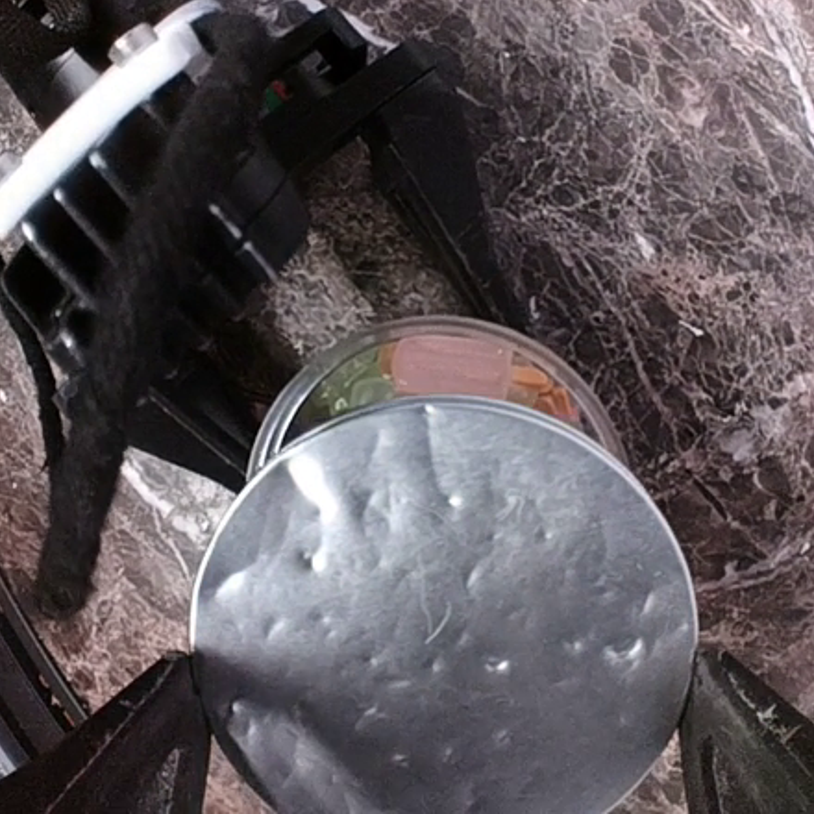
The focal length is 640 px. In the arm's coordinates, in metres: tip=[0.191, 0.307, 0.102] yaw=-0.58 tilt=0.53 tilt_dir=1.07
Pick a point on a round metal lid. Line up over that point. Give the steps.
Round metal lid: pixel (444, 611)
Spot straight below the gripper: (443, 693)
Error right in the image ≈ 0.001 m
Error up in the image ≈ 0.015 m
Image right, in the arm's axes = (cos(yaw), sin(yaw)) = (cos(-0.58), sin(-0.58)) = (0.836, -0.548)
Image up, in the arm's axes = (-sin(yaw), cos(yaw)) = (0.548, 0.836)
Move = error right · image right + error up · image up = 0.001 · (0.836, -0.548) + 0.015 · (0.548, 0.836) = (0.009, 0.012) m
Goal = tip + move = (0.191, 0.307) + (0.009, 0.012) = (0.200, 0.319) m
Distance to move = √(0.009² + 0.012²) = 0.015 m
Lined up before moving (within 0.02 m)? 0.015 < 0.02, so yes
